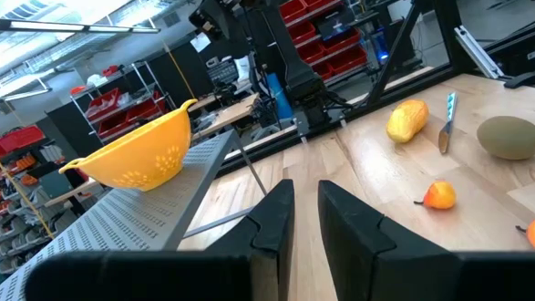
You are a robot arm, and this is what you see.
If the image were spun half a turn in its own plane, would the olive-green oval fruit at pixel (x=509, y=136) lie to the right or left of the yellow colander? Left
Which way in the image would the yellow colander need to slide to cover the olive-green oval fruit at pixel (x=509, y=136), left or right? Right
